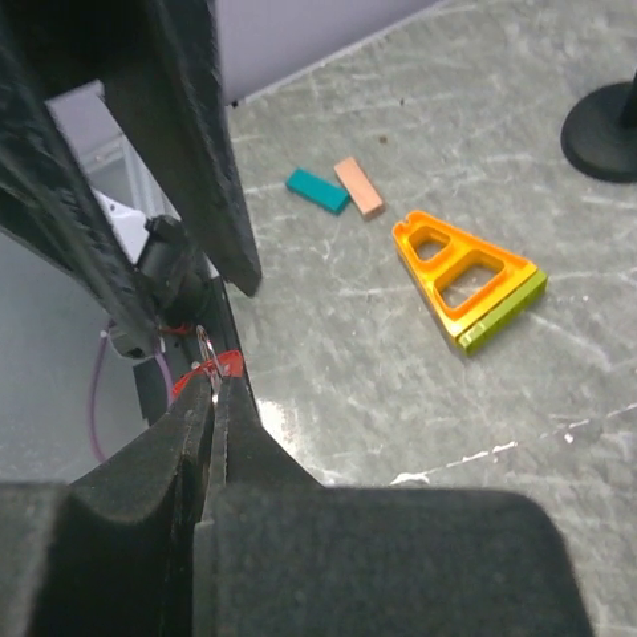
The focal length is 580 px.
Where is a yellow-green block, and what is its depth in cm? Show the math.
Position in the image: (527, 292)
Endpoints: (462, 348), (546, 276)
Size in pixels = √((546 - 462)² + (348 - 276)²) = 111 px
Real size ≈ 9.7 cm
Distance = focal length · real size / size in pixels = 580 · 9.7 / 111 = 50.7 cm
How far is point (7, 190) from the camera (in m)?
0.145
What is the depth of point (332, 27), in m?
0.723
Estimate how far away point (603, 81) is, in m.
0.582
